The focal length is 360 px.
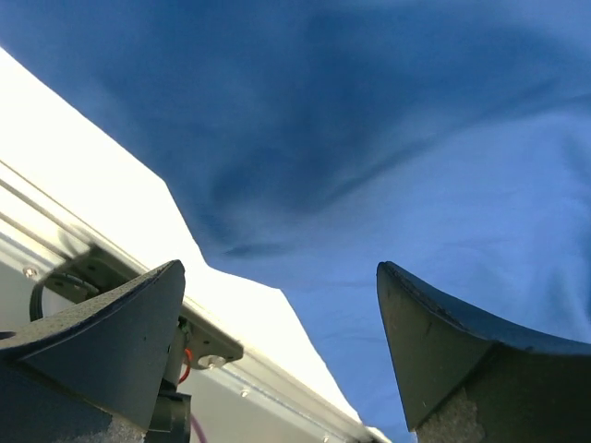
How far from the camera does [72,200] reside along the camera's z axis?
0.244m

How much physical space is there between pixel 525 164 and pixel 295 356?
0.299 m

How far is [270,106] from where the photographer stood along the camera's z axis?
7.76 inches

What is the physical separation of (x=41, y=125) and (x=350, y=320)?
283mm

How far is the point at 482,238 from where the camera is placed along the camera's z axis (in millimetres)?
268

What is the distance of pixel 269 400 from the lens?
498mm

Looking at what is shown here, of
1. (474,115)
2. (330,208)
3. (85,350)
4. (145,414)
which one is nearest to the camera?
(85,350)

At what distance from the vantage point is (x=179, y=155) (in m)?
0.217

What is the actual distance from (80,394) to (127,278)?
234 millimetres

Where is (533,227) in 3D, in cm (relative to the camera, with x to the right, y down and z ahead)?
(17.4, 0.1, 26.0)

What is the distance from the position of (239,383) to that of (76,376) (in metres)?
0.418

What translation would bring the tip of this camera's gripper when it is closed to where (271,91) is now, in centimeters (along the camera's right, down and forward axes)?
(-0.7, -8.8, 4.2)

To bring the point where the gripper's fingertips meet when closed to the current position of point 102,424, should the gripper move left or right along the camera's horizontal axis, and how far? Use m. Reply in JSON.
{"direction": "left", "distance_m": 0.041}

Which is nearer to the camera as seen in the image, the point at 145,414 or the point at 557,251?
the point at 145,414

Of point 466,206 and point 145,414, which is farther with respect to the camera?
point 466,206

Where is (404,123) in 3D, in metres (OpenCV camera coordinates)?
(0.061, -0.057, 0.202)

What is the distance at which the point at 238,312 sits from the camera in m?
0.342

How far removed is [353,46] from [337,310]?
0.741ft

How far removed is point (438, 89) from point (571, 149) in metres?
0.094

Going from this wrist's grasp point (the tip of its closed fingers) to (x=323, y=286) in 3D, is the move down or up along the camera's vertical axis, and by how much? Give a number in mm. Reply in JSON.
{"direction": "down", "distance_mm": 34}

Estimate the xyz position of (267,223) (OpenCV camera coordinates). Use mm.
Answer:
(-18, -1, 255)

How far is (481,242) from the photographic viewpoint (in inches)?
10.63

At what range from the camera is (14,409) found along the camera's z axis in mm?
62

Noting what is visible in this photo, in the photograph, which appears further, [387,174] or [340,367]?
[340,367]

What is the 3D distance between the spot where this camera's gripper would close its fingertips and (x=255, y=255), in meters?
0.129

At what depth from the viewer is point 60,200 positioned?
244 mm

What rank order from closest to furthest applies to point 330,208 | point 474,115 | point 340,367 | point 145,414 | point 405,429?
point 145,414
point 474,115
point 330,208
point 340,367
point 405,429
